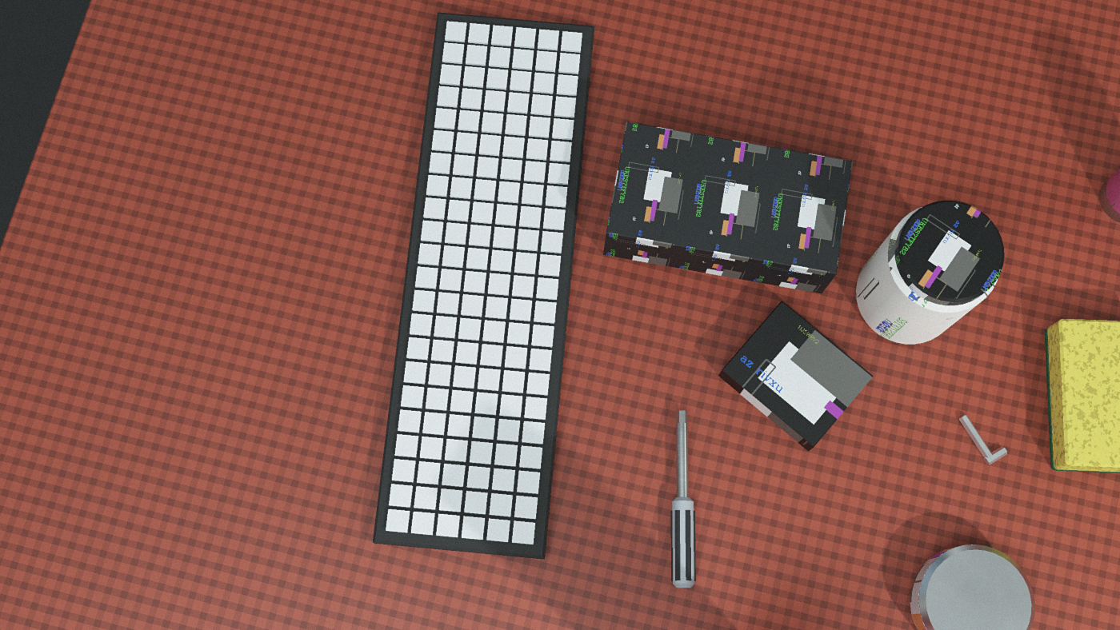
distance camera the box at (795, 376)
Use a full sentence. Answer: Seen from the camera, the box at (795, 376) lies at a depth of 106.2 cm.
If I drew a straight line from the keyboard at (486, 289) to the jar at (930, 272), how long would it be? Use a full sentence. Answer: The distance of the keyboard at (486, 289) from the jar at (930, 272) is about 33.7 cm.
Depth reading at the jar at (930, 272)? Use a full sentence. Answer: The distance between the lens and the jar at (930, 272) is 96.9 cm.
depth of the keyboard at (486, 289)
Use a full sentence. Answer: Relative to the camera, the keyboard at (486, 289) sits at a depth of 108.9 cm.
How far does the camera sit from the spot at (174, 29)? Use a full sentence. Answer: In this image, the depth of the spot at (174, 29) is roughly 115.3 cm.
